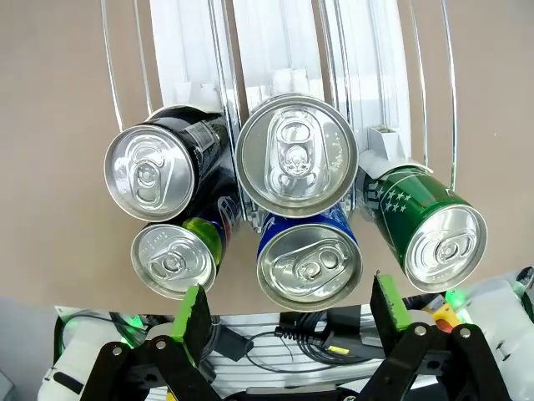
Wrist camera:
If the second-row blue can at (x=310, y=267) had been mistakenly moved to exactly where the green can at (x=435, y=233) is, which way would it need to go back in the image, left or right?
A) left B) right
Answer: A) left
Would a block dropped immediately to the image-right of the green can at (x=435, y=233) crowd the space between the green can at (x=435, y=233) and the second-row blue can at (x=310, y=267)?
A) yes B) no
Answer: B) no
